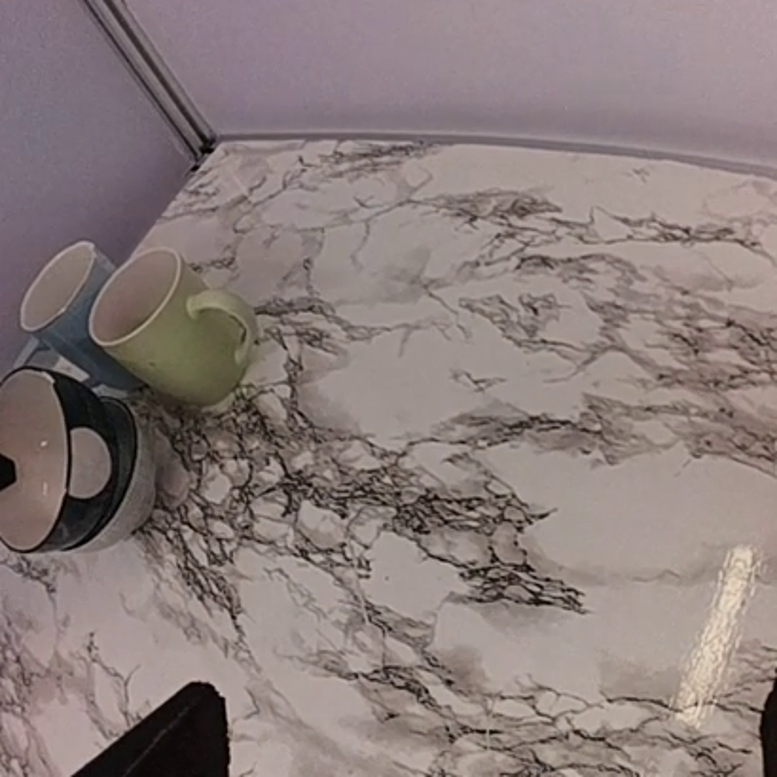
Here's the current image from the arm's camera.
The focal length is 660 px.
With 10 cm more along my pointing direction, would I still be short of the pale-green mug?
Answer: Yes
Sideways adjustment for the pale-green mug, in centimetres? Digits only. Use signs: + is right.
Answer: -19.2
